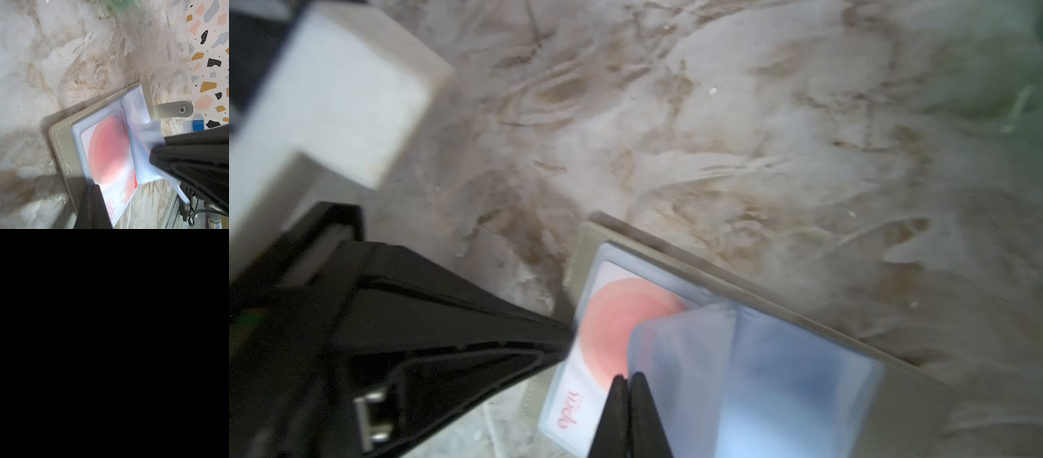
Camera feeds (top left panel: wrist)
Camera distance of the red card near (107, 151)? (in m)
0.108 meters
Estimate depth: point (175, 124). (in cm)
32.3 centimeters
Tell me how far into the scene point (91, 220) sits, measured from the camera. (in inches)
2.4 inches
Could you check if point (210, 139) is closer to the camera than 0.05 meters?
No
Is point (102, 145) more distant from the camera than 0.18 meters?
No
